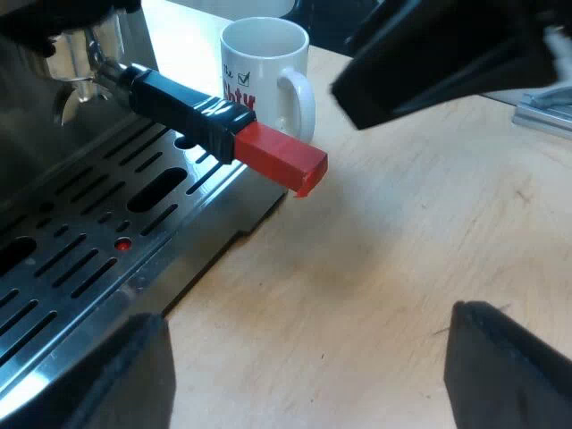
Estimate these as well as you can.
**Question:** i need the depth for the point at (476, 76)
Use centimeters. Reply in plain English.
**Answer:** The distance from the camera to the point at (476, 76) is 19 centimeters.

**Question:** How far is the point at (214, 19) from where the picture was taken (centimeters)? Reply in plain English.
**Answer:** The point at (214, 19) lies at roughly 73 centimeters from the camera.

**Question:** I'd like the distance from the camera to the point at (249, 263). Use centimeters. Reply in plain English.
**Answer:** By my estimate, the point at (249, 263) is 43 centimeters from the camera.

**Question:** How far away does the point at (327, 332) sit from the point where this was shot (centimeters)? Reply in plain English.
**Answer:** The estimated depth of the point at (327, 332) from the camera is 38 centimeters.

**Question:** distance from camera to the point at (57, 318) (centimeters)? Reply in plain English.
**Answer:** Measured from the camera, the point at (57, 318) is 31 centimeters away.

**Question:** Work out which of the point at (551, 298) and the point at (420, 183) is closer to the camera. Reply in plain English.
**Answer:** Of the point at (420, 183) and the point at (551, 298), the one nearer the lens is the point at (551, 298).

**Question:** Distance, the point at (551, 298) to the point at (327, 332) (centimeters)? Reply in plain English.
**Answer:** The point at (551, 298) and the point at (327, 332) sit about 18 centimeters from each other.

